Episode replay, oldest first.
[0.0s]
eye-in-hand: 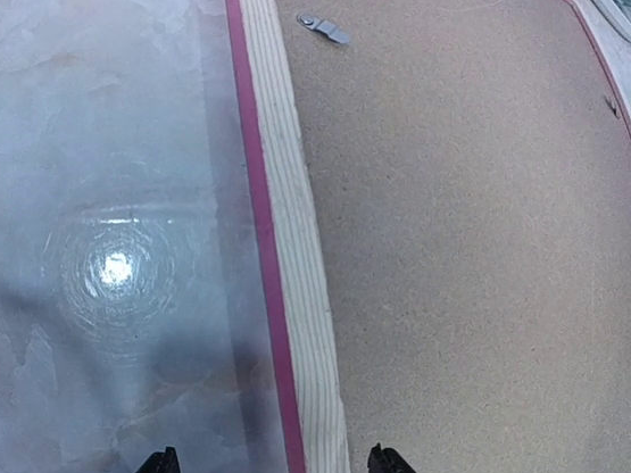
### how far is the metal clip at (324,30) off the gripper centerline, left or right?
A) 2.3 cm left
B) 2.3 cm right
B) 2.3 cm right

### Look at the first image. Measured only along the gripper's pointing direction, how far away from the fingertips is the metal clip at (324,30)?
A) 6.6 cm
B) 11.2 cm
B) 11.2 cm

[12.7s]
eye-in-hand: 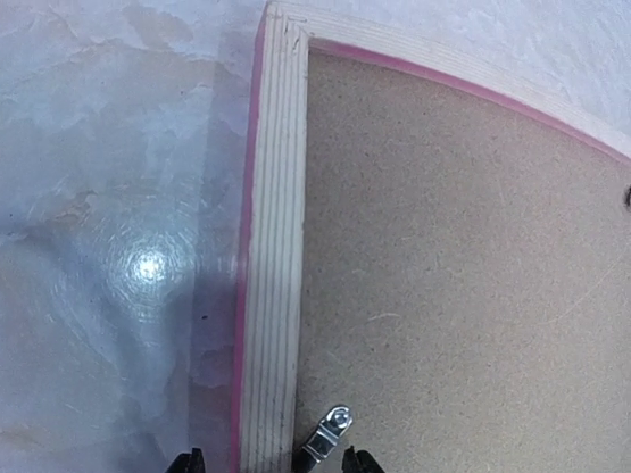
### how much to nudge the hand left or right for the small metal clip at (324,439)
1.5 cm right.

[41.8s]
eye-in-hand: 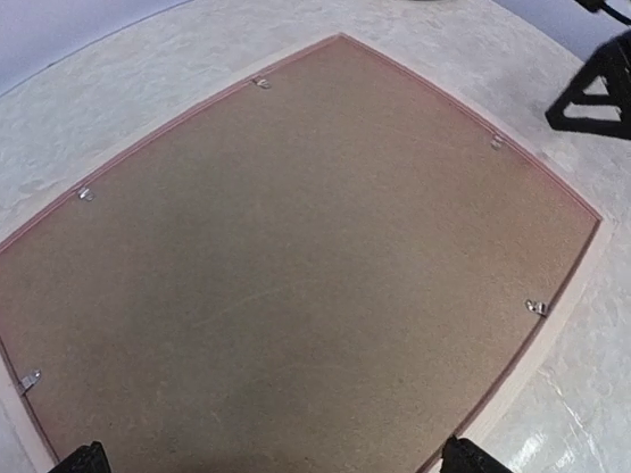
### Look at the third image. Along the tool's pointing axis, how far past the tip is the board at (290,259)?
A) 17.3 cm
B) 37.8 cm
A) 17.3 cm

